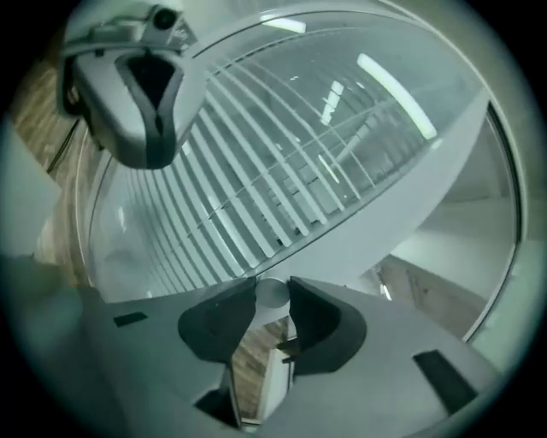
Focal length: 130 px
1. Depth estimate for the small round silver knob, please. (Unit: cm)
Around 9.2 centimetres.
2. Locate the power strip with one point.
No power strip in view.
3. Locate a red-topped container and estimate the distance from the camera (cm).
Not in this picture.
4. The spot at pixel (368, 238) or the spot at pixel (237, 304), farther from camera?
The spot at pixel (368, 238).
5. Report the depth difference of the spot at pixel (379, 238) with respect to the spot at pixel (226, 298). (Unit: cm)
Around 3.7 centimetres.
